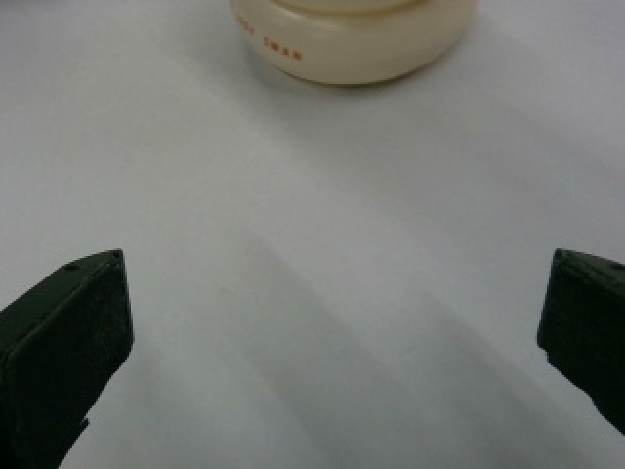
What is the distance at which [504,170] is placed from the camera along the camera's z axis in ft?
0.504

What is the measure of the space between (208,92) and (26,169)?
0.265ft

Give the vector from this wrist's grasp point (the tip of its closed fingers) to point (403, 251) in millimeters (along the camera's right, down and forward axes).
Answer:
(26, -1, 28)

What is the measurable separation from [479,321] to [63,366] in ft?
0.358

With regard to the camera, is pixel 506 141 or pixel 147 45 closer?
pixel 506 141

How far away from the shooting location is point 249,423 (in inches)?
4.63

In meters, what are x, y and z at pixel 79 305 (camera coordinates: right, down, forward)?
(-0.040, 0.012, 0.071)

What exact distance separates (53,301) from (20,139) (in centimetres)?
14.6

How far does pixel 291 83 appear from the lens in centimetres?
18.1

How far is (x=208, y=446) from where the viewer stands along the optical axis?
115 mm

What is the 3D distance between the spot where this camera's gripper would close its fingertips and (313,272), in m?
0.027

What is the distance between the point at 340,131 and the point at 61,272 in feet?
0.382

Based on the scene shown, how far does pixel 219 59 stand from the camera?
191mm

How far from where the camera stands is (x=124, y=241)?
0.486 feet

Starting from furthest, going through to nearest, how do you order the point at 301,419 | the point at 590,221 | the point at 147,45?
the point at 147,45
the point at 590,221
the point at 301,419

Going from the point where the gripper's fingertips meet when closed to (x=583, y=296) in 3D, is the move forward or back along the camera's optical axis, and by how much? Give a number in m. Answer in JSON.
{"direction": "back", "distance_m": 0.037}

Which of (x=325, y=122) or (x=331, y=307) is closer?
(x=331, y=307)

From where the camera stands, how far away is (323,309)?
133 millimetres

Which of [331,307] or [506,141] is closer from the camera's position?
[331,307]

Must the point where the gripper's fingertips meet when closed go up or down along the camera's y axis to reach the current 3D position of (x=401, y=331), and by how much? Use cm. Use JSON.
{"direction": "down", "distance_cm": 2.2}

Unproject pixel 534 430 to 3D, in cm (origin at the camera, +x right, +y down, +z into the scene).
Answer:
(5.8, 5.2, 11.4)

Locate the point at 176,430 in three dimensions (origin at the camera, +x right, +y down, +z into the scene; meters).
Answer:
(-0.038, 0.055, 0.117)

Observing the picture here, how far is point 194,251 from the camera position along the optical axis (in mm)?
145

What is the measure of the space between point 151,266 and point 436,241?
0.096m

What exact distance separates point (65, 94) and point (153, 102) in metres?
0.044

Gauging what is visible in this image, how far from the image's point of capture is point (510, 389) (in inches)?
4.68

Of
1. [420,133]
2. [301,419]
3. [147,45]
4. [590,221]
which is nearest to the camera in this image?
[301,419]
